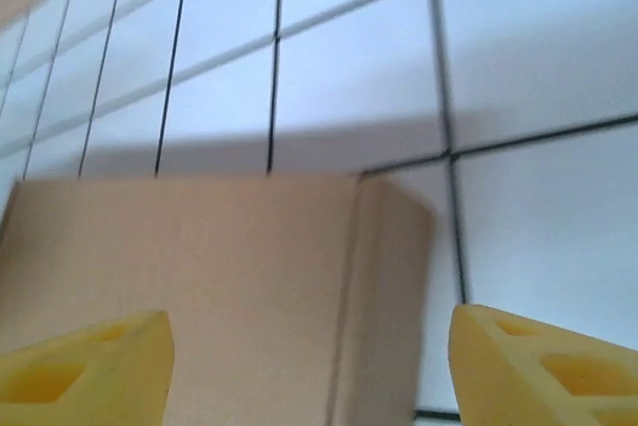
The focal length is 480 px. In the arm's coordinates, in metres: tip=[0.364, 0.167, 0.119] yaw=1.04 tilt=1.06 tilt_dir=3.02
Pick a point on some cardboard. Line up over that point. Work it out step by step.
Cardboard: pixel (288, 279)
Going straight down, the gripper lands at: (482, 359)
Error right in the image: about -0.048 m
Error up in the image: about 0.026 m
Image right, in the arm's axes = (cos(yaw), sin(yaw)) = (cos(1.04), sin(1.04)) = (0.506, 0.862)
Image up, in the arm's axes = (-sin(yaw), cos(yaw)) = (-0.862, 0.506)
Move = error right * image right + error up * image up = -0.048 * (0.506, 0.862) + 0.026 * (-0.862, 0.506) = (-0.047, -0.028) m
Target = tip + move = (0.364, 0.167) + (-0.047, -0.028) = (0.317, 0.139) m
Distance to move = sqrt((-0.047)^2 + (-0.028)^2) = 0.055 m
Lined up to begin with (within 0.02 m)? 0.055 >= 0.02, so no
